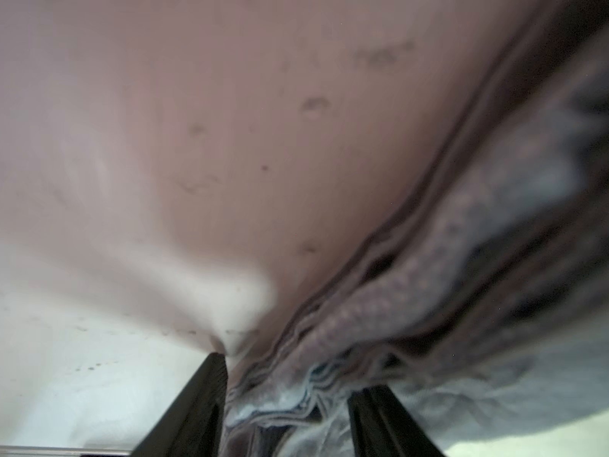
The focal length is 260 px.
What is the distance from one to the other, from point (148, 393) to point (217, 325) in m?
0.078

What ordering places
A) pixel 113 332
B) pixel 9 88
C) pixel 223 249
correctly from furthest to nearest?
pixel 113 332 → pixel 223 249 → pixel 9 88

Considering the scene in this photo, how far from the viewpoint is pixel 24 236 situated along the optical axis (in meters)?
0.052

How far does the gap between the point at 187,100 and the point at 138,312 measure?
64 millimetres

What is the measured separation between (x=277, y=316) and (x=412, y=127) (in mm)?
60

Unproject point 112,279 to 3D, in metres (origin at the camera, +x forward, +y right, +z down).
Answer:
(0.063, -0.050, 0.012)

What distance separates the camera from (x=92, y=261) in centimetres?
5.8

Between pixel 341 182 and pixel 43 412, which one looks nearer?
pixel 341 182

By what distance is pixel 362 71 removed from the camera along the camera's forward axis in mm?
37

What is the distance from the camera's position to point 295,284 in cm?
6.9

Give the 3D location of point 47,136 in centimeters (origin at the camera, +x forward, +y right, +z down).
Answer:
(3.8, -4.2, -1.4)

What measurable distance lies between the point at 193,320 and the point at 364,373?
2.12 inches

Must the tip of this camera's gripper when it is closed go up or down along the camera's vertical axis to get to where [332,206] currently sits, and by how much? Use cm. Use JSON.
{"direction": "up", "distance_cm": 5.3}

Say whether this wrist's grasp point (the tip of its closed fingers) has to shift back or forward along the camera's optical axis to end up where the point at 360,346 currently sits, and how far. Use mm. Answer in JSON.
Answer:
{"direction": "back", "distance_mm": 21}

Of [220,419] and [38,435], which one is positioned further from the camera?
[38,435]

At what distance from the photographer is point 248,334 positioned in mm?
86

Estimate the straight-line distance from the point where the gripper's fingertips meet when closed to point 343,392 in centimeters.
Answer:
2.3

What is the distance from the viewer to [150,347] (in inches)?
3.48

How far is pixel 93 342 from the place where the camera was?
0.084 meters

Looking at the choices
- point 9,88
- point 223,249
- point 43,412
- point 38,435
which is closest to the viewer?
point 9,88

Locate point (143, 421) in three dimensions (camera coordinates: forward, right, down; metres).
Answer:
(0.153, -0.101, 0.113)

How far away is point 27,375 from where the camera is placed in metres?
0.100

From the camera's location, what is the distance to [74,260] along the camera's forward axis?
5.7cm

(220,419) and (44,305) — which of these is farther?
(220,419)

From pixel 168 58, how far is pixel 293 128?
2.0 cm

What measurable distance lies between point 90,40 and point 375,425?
0.307 feet

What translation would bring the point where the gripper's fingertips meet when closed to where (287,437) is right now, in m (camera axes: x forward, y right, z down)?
(0.006, 0.000, 0.028)
